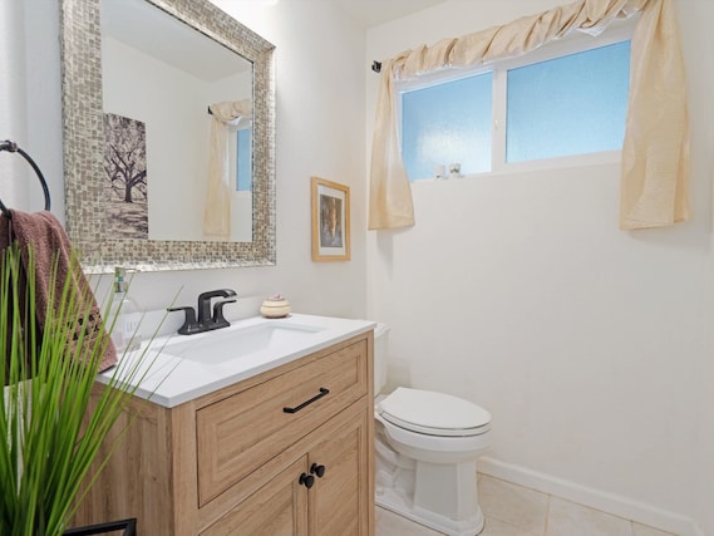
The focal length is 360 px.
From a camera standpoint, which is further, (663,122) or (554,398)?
(554,398)

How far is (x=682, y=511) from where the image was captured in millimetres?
1574

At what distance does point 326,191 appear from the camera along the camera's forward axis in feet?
6.18

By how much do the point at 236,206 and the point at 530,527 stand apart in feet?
6.03

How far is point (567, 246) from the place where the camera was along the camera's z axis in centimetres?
175

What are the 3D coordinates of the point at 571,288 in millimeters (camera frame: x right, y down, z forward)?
(1026, 96, 1756)

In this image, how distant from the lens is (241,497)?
79 cm

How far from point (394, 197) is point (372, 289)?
0.58m

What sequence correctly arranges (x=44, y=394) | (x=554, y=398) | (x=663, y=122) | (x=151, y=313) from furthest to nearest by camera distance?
(x=554, y=398), (x=663, y=122), (x=151, y=313), (x=44, y=394)

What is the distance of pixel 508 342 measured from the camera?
6.23ft

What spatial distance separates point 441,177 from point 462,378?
1128mm

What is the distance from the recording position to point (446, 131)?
2.11 metres

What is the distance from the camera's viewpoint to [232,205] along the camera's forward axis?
138 cm

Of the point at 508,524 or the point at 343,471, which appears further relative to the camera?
the point at 508,524

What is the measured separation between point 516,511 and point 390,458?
611 mm

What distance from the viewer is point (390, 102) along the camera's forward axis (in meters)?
2.09

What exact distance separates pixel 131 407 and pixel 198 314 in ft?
1.67

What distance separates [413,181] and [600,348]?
1.28m

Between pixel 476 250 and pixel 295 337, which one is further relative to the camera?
pixel 476 250

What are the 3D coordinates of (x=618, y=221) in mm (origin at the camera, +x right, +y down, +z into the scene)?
(1162, -207, 1638)

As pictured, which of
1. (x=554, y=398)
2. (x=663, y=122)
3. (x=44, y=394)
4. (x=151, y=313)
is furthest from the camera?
(x=554, y=398)

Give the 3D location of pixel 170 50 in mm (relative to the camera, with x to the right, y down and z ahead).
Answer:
(-595, -691, 1152)

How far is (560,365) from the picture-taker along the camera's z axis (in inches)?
70.6
